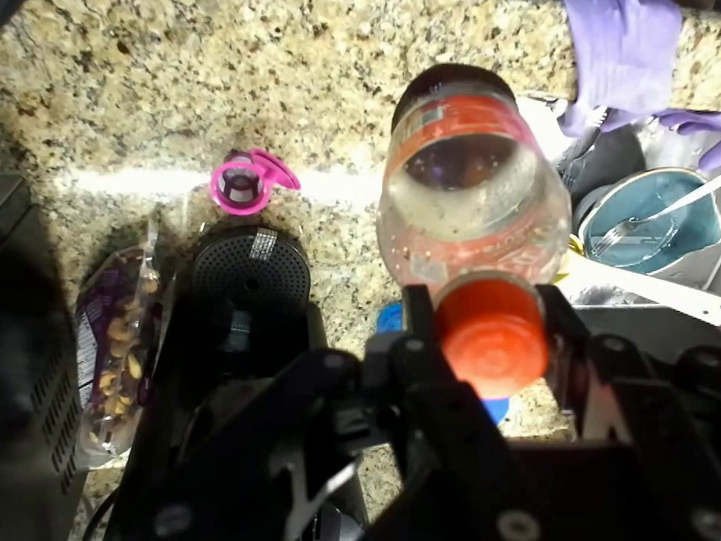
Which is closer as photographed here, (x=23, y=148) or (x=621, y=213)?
(x=23, y=148)

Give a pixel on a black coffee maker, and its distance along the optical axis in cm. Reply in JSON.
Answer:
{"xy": [250, 278], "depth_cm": 56.6}

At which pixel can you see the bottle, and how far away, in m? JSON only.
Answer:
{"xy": [472, 203], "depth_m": 0.188}

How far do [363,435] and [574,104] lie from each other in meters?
0.52

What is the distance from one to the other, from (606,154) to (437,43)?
0.36 m

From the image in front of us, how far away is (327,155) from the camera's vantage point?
0.54m

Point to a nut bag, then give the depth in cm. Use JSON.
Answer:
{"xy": [119, 354], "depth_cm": 49.5}

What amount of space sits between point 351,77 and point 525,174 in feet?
1.15

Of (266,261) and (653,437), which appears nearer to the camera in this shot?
(653,437)

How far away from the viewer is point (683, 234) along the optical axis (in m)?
0.78

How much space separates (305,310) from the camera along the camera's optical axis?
60.2cm

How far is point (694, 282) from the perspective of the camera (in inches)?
34.34

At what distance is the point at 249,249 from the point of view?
21.54 inches

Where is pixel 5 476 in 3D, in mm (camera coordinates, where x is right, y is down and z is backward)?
(-272, 159, -436)

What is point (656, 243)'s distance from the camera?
79.2 cm

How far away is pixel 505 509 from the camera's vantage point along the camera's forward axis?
7.1 centimetres

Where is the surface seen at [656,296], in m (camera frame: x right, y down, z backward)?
(0.397, 0.035, -0.720)

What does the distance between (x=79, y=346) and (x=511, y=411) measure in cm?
57.7

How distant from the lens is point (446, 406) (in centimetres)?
9.7

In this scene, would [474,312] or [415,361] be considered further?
[474,312]
